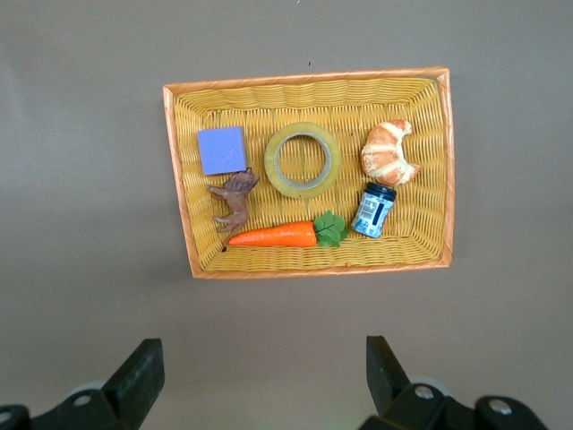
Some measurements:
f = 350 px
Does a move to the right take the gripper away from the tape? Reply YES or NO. NO
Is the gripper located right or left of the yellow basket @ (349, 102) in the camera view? left
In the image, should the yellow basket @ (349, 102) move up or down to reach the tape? down
